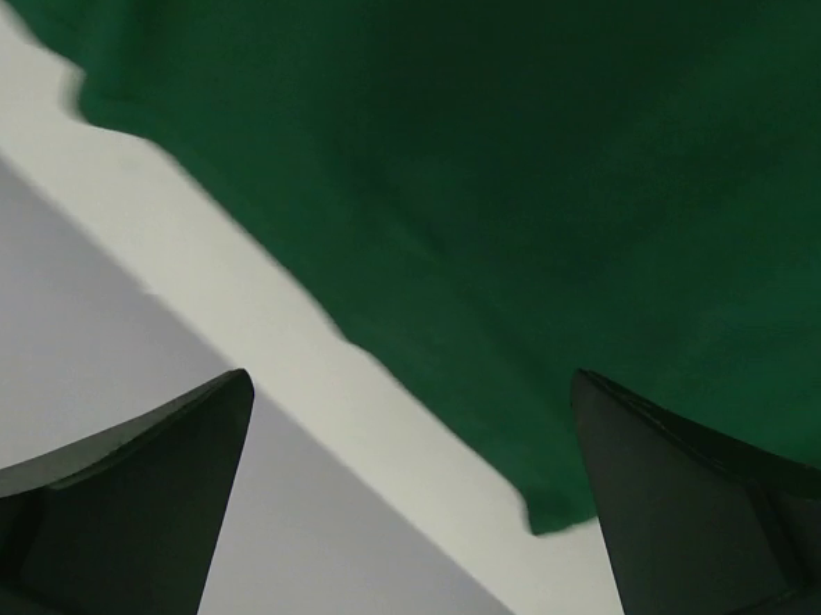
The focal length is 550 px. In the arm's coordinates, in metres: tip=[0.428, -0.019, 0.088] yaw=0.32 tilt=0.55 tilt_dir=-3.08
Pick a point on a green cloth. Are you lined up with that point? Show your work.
Green cloth: at (524, 182)
Going straight down, the gripper lands at: (505, 258)
Offset right in the image ≈ 0.003 m
Offset up in the image ≈ 0.031 m
Image right, in the arm's axes = (cos(yaw), sin(yaw)) = (cos(0.32), sin(0.32)) = (0.949, 0.315)
Image up, in the arm's axes = (-sin(yaw), cos(yaw)) = (-0.315, 0.949)
Move = offset right · image right + offset up · image up = 0.003 · (0.949, 0.315) + 0.031 · (-0.315, 0.949) = (-0.007, 0.030) m
New position = tip + move = (0.428, -0.019) + (-0.007, 0.030) = (0.421, 0.011) m
Distance to move = √((-0.007)² + 0.030²) = 0.031 m
Lined up (within 0.02 m)? 0.031 ≥ 0.02, so no
